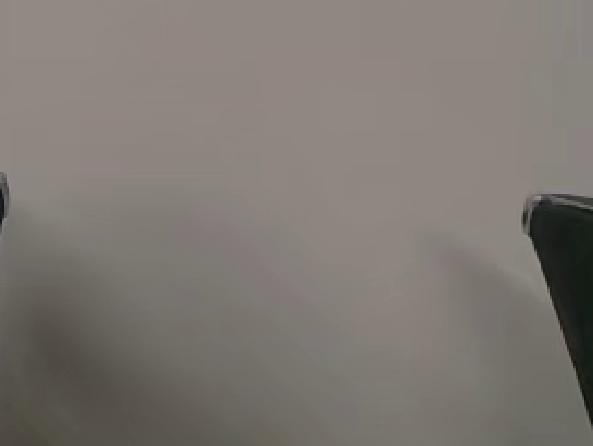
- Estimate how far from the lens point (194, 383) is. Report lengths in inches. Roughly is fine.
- approximately 4 in
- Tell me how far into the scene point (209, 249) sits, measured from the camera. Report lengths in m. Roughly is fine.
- approximately 0.12 m
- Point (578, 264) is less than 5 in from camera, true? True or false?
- true
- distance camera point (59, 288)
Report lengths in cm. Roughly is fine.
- approximately 11 cm
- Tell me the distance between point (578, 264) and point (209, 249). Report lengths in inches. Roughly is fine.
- approximately 2 in
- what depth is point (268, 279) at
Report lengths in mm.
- approximately 121 mm
